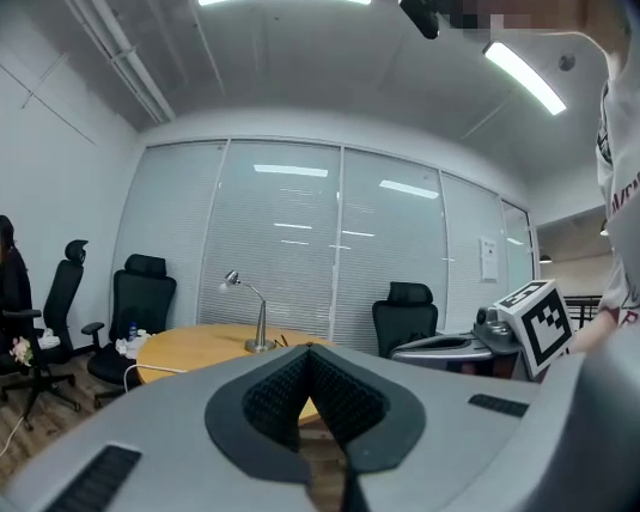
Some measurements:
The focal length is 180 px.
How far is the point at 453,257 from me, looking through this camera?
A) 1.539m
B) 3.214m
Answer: A
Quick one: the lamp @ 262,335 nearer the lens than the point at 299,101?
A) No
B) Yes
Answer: B
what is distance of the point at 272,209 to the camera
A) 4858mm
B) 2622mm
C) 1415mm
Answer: C
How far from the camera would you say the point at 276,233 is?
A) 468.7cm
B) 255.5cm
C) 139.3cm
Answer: C
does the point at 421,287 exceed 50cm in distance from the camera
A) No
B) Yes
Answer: B
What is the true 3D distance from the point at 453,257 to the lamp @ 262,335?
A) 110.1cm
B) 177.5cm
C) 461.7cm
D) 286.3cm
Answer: B
